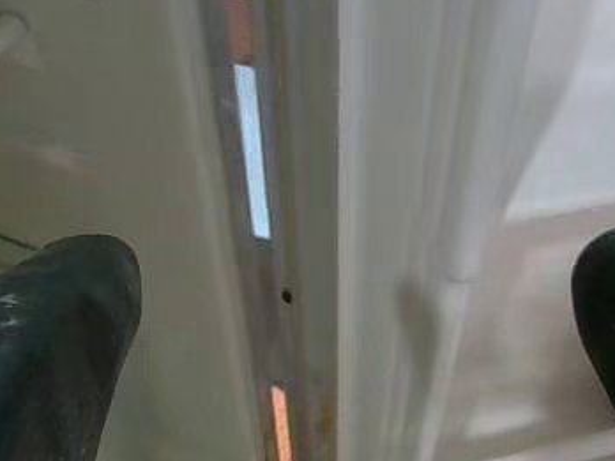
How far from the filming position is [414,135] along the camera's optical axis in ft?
0.823

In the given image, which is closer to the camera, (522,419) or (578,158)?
(578,158)

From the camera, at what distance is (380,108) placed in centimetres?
26.7

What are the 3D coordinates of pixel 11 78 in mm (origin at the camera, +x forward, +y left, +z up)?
(359, 147, 75)

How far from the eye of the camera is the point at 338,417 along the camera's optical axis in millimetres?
478

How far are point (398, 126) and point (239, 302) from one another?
200 millimetres

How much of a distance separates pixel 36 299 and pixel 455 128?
0.574 ft

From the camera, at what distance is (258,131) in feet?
1.072

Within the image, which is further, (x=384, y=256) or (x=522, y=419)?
(x=522, y=419)

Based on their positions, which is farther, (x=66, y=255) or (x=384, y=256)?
(x=384, y=256)

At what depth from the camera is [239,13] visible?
0.939ft

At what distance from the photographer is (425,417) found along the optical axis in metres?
0.351

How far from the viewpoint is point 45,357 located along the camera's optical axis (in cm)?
6.9

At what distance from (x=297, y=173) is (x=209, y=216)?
67 millimetres

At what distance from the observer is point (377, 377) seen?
38.8cm

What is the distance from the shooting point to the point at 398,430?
386 mm

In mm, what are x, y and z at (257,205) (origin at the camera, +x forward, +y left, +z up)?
(364, 25, 12)

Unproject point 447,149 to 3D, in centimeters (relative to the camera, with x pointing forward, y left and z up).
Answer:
(23.5, -4.6, 2.6)

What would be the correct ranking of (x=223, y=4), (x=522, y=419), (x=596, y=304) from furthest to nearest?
(x=522, y=419) → (x=223, y=4) → (x=596, y=304)

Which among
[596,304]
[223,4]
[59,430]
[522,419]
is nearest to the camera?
[59,430]

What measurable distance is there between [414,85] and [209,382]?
32.1 centimetres
